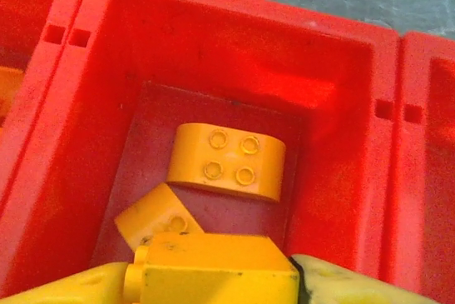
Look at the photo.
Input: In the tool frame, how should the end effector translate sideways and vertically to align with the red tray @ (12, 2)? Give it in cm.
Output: 9.0 left; 7.0 up
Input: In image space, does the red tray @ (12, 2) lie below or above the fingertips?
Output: above
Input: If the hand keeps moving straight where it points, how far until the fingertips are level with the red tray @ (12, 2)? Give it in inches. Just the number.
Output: 3.6
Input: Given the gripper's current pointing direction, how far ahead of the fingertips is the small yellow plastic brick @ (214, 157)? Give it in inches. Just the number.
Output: 3.0
